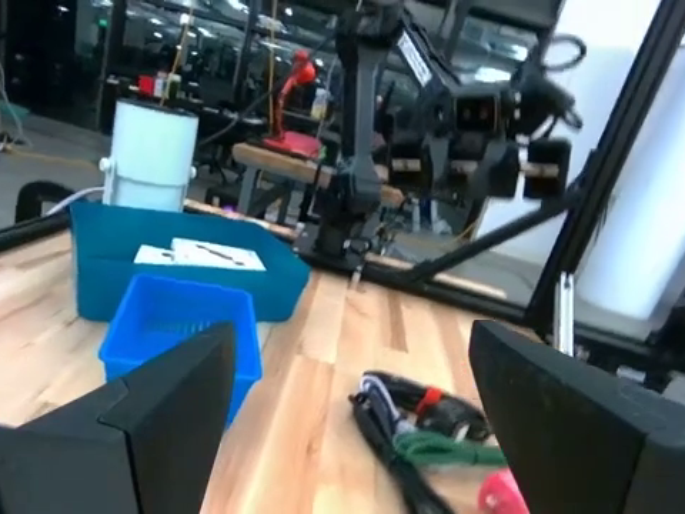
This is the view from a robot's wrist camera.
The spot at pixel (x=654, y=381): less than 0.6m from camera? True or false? False.
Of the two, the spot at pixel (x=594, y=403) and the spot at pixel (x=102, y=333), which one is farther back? The spot at pixel (x=102, y=333).
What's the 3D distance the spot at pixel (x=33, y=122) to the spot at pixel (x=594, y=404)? 5.741m.
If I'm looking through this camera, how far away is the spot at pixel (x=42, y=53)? 4.256m.
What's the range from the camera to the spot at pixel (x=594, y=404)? 0.069m.
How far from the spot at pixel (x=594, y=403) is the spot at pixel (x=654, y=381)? 0.900m.
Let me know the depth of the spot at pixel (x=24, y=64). 4.274m.
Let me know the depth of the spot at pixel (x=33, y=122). 4.588m.
